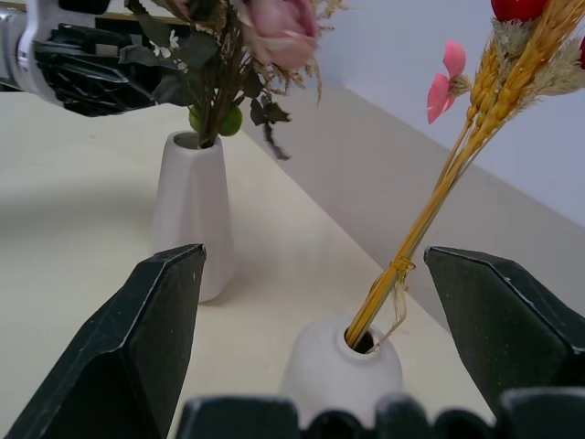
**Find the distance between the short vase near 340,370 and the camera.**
219 mm

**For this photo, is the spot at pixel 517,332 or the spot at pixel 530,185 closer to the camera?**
The spot at pixel 517,332

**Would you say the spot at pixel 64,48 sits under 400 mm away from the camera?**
Yes

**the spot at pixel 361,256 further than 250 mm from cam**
Yes

